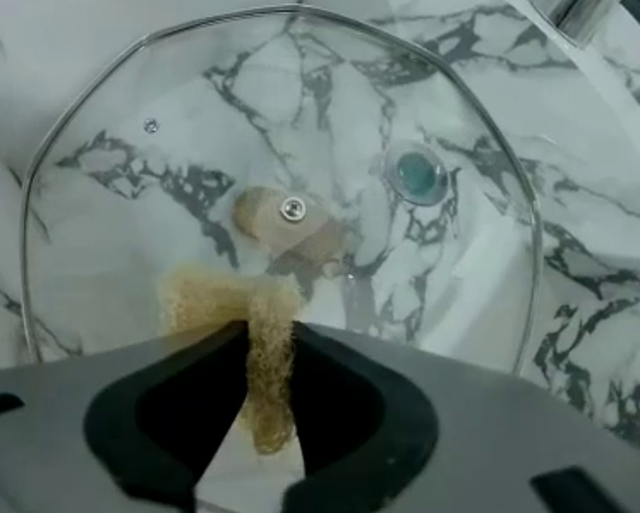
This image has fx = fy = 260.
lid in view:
Yes.
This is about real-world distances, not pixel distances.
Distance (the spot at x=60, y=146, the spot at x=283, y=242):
7.9 in.
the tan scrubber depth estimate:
4.3 in.
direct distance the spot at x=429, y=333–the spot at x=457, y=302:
1.3 in.
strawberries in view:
No.
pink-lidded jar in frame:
No.
